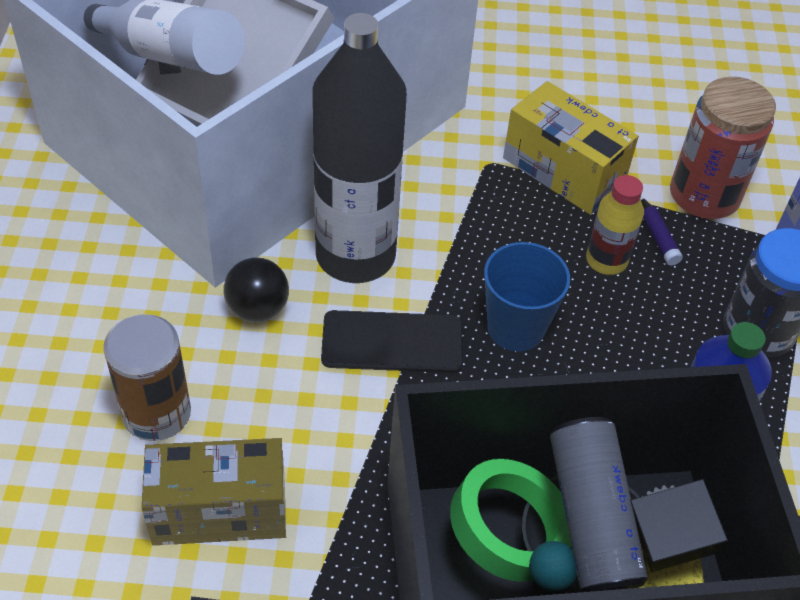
Of the can seen at column 148, row 376 and the box seen at column 568, row 146, which lies nearer to the camera?
the can
Looking at the picture, what's the actual width of the cup?
8.2 cm
Which of the cup and the roll of tape is at the greater distance from the camera?
the cup
